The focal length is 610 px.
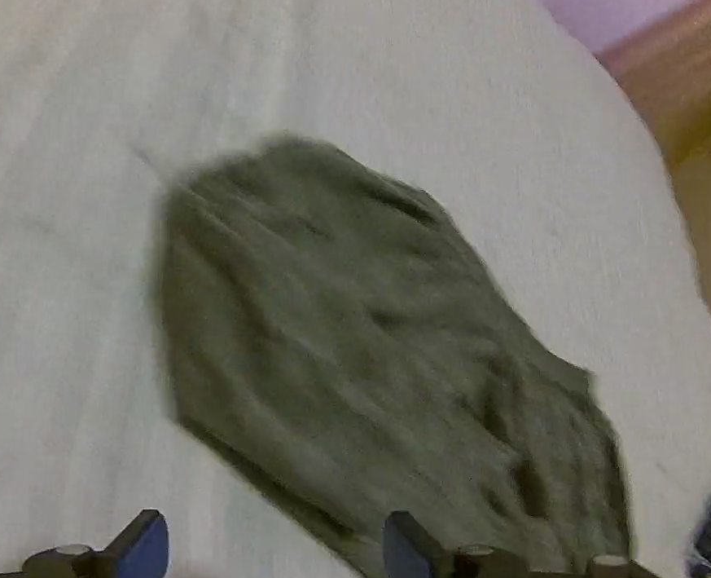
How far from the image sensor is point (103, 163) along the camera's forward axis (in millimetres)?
248

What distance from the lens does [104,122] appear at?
10.18 inches

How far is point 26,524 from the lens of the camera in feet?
0.522

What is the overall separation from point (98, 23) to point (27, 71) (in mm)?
63

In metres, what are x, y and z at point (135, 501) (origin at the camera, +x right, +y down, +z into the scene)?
(-0.077, 0.074, 0.192)

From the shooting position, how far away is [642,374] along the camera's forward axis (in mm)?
649

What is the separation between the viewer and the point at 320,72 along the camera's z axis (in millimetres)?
410

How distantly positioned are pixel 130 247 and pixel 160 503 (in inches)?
4.23

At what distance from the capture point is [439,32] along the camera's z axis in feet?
2.049

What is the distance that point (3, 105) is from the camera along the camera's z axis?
22.2 centimetres

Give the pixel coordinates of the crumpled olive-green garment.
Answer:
(370, 343)

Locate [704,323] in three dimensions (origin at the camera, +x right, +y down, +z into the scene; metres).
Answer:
(0.681, 0.043, 1.032)

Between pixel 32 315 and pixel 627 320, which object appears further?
pixel 627 320

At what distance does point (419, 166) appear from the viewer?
0.449m

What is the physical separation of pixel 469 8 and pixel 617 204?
1.177 ft

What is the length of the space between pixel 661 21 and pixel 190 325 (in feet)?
6.146

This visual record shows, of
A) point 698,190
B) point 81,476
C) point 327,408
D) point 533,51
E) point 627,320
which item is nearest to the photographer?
point 81,476

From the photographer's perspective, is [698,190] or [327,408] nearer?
[327,408]
